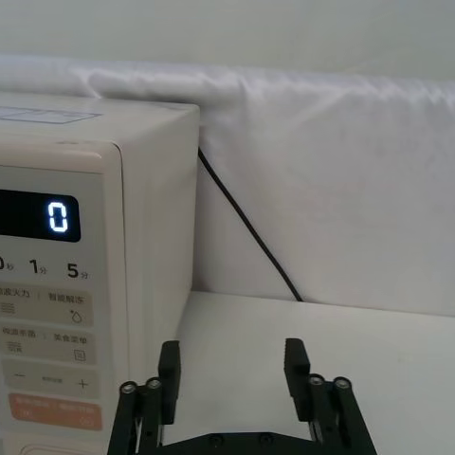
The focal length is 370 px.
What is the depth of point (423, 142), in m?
0.42
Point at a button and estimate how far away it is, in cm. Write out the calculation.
Location: (79, 383)
Endpoints: (3, 373), (97, 385)
Span in pixels = √((97 - 3)² + (385 - 373)²) = 95 px
Actual span ≈ 5.8 cm
Depth = focal length · actual span / span in pixels = 370 · 5.8 / 95 = 22.6 cm
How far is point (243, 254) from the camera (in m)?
0.51
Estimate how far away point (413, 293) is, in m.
0.50
